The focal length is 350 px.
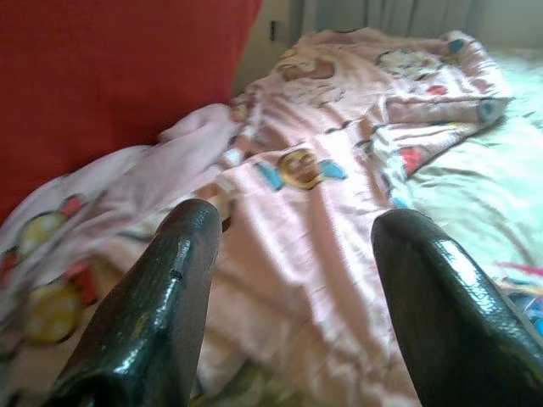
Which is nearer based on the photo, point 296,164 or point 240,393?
point 240,393

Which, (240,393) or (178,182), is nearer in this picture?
(240,393)

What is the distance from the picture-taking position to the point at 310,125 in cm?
69.3

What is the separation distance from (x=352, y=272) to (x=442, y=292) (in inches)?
12.49

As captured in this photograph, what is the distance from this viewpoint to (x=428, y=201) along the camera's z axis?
54.7cm

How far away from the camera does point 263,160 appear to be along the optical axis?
1.557 ft

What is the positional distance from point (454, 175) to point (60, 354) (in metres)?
0.630

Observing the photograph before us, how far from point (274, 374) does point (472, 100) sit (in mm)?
713

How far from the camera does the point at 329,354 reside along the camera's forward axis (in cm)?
33.0

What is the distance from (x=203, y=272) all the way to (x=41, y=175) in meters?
0.438

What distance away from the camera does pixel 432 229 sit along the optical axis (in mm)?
82

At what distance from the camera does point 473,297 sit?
60 mm

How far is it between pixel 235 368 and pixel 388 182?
1.092 ft

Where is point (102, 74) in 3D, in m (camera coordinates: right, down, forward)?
(-0.211, -0.160, 0.421)

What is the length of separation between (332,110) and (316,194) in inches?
14.89

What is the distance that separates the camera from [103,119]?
47.4cm

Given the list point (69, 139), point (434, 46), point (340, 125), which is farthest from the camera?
point (434, 46)

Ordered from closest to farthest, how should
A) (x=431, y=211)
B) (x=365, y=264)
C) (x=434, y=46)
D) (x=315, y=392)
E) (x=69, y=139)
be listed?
(x=315, y=392), (x=365, y=264), (x=69, y=139), (x=431, y=211), (x=434, y=46)

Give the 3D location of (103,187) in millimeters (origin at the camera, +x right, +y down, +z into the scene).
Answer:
(-226, -21, 457)

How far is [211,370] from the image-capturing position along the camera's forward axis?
317 mm

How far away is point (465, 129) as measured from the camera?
2.365ft

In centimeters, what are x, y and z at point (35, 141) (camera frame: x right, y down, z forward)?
(-27.1, -7.1, 38.8)
